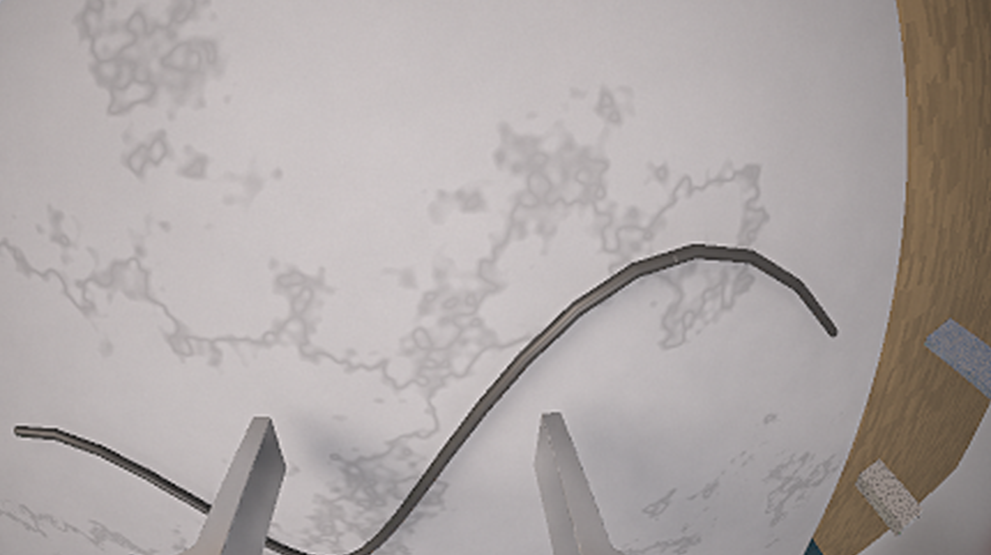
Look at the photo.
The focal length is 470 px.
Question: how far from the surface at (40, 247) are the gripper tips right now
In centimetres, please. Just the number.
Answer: 13.6

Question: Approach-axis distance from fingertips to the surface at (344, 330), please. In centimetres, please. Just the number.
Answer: 1.4

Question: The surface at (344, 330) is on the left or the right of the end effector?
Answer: left

